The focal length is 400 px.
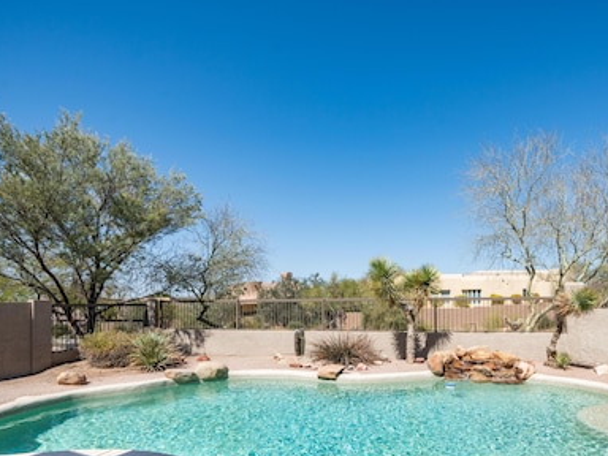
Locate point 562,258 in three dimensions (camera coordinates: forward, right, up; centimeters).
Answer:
(1241, 880, -103)

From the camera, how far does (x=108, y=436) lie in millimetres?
6414

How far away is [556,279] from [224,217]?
13488 millimetres

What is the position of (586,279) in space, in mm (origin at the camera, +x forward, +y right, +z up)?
(12546, 9836, -1773)

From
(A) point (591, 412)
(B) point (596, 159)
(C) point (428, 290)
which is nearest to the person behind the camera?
(A) point (591, 412)

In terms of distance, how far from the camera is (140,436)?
20.6 feet

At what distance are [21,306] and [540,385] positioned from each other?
12.6m

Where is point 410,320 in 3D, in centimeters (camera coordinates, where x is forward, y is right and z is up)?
(1084, 304, -260)

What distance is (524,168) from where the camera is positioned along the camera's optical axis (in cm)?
1288

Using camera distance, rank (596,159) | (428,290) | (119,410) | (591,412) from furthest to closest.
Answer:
(596,159)
(428,290)
(119,410)
(591,412)

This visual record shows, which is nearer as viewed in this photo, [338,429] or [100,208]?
[338,429]

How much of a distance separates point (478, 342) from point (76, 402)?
9.60 m

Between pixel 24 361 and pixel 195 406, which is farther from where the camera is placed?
pixel 24 361

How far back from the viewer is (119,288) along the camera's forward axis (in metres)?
16.0

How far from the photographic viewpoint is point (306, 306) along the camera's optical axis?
13501 mm

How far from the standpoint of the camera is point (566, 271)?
12.2 m

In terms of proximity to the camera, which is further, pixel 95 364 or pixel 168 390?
pixel 95 364

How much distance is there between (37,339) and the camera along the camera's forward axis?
11.3m

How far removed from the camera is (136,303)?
14.4m

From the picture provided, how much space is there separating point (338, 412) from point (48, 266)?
11.3 meters

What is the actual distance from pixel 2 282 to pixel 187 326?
6470 mm

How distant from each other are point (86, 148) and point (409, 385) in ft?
36.5

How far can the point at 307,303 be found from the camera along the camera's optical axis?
518 inches
